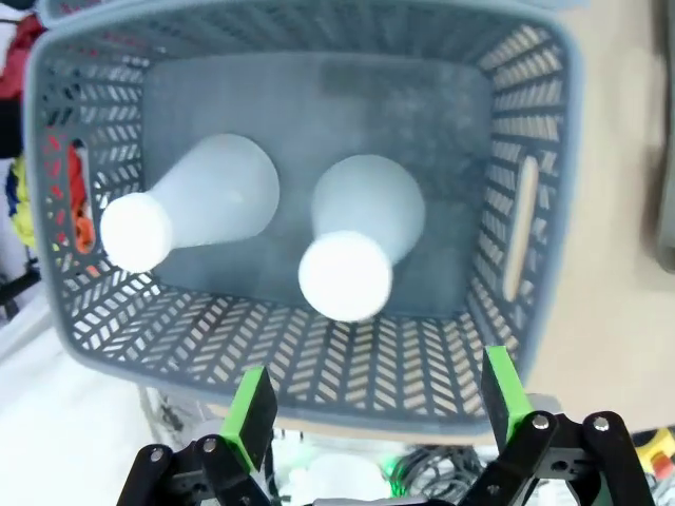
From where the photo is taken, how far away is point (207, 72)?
268 mm

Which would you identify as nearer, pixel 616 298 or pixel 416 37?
pixel 416 37

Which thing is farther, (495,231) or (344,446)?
(344,446)

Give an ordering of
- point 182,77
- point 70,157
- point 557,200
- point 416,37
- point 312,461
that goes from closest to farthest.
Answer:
1. point 557,200
2. point 416,37
3. point 70,157
4. point 182,77
5. point 312,461

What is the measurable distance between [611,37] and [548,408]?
30.0 cm

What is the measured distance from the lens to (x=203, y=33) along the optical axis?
0.200 m

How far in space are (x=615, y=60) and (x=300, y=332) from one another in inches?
13.45

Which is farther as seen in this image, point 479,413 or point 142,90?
point 142,90

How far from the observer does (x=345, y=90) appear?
261 mm

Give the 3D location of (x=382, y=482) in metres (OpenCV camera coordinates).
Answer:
(0.067, 0.355, 0.536)

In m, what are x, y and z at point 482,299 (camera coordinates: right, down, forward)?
(0.102, 0.029, 0.262)

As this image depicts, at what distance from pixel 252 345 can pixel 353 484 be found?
38.2 cm

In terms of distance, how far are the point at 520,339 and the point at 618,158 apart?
0.195 metres

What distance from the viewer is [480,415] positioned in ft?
0.668

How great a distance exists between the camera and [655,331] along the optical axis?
0.293 m

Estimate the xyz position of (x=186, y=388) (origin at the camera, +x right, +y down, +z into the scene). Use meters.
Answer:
(-0.096, 0.081, 0.217)

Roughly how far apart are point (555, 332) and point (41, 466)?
1.253 m

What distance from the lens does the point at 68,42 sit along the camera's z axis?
6.32 inches

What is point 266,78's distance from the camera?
10.41 inches

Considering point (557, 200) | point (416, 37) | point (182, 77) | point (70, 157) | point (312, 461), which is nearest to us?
point (557, 200)

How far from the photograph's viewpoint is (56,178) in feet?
0.671

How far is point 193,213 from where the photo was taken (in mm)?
197

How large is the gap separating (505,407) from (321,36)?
222mm
